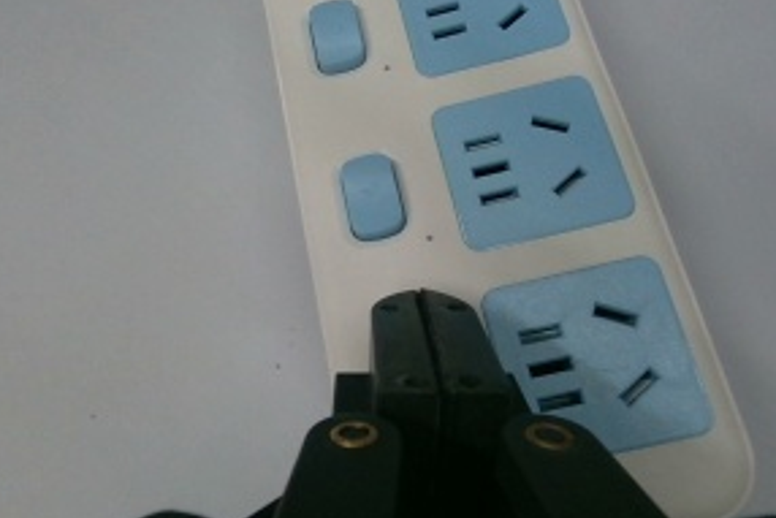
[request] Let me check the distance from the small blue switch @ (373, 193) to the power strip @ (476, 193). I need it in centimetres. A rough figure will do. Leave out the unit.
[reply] 2
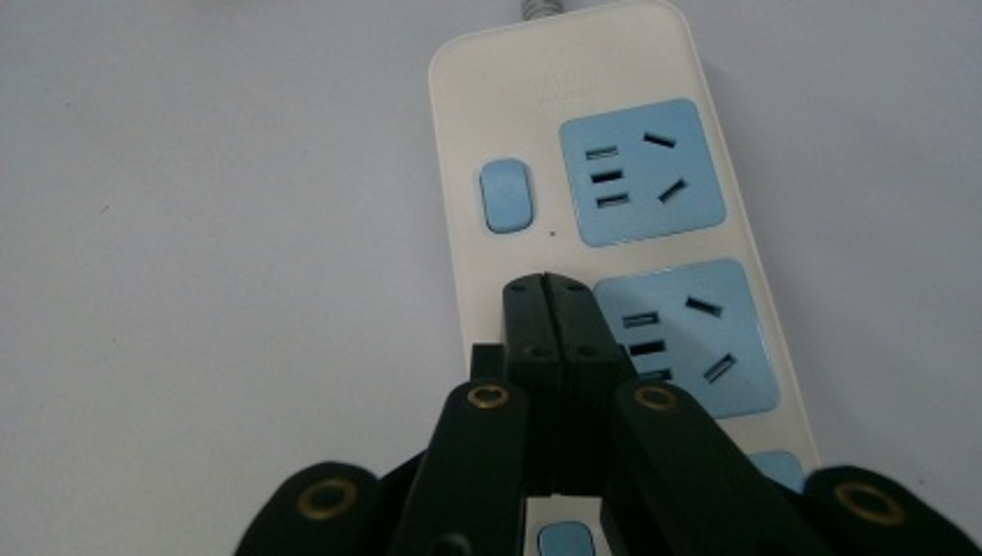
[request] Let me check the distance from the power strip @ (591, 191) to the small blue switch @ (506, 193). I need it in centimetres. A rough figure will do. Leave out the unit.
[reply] 2
